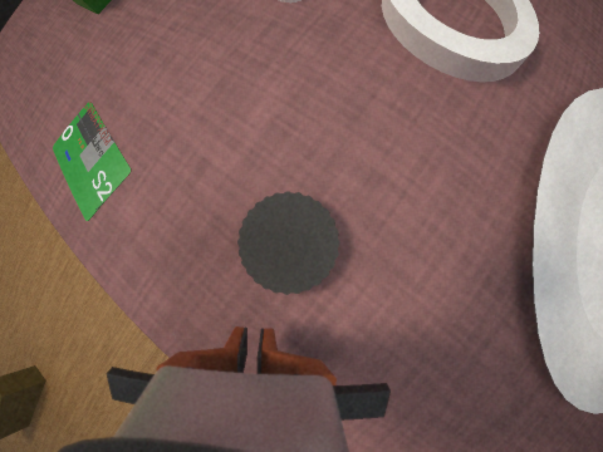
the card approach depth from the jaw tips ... 7.4 cm.
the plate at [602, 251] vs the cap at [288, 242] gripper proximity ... The cap.
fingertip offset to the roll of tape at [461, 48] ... 11.5 cm to the right; 15.4 cm up; 1.4 cm forward.
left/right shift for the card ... 12.9 cm to the left.
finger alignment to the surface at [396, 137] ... 7.8 cm to the right; 10.1 cm up.
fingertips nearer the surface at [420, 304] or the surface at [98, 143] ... The surface at [420, 304].
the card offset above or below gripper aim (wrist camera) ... 9.5 cm up.
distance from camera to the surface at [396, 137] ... 16.5 cm.
